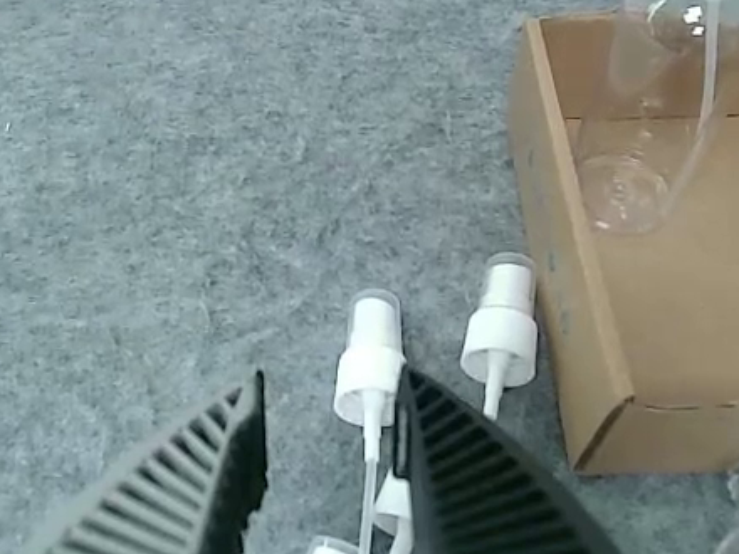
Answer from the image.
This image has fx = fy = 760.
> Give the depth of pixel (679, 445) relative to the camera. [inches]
9.6 in
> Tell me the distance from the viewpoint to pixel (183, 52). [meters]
0.410 m
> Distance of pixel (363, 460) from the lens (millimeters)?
272 mm
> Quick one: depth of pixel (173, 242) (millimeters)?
333 mm
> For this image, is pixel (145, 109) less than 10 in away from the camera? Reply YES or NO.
NO
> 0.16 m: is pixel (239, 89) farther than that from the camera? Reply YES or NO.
YES
